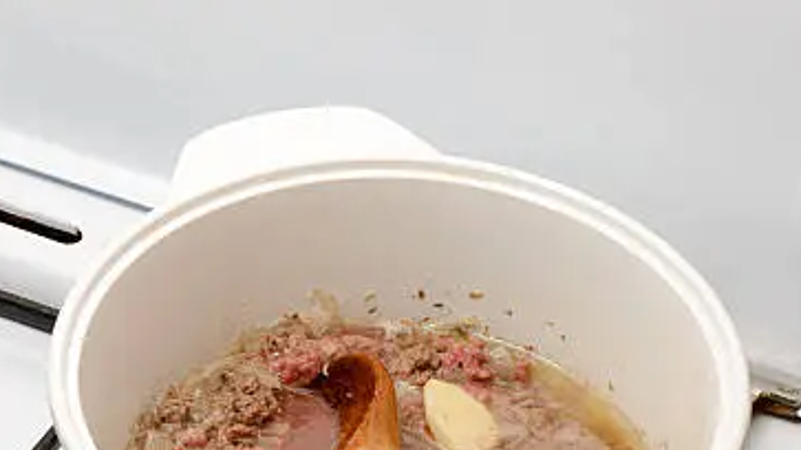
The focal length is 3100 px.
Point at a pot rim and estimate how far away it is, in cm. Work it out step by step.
Position in the image: (407, 170)
Endpoints: (49, 382), (738, 356)
Size in pixels = sqrt((738 - 49)^2 + (382 - 356)^2) = 689 px
Actual size ≈ 22.2 cm
Depth = focal length * actual size / size in pixels = 3100 * 22.2 / 689 = 99.9 cm
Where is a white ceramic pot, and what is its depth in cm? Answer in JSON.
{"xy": [389, 254], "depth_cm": 108.7}
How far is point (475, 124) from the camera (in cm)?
114.9
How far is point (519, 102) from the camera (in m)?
1.13
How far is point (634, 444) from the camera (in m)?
1.07
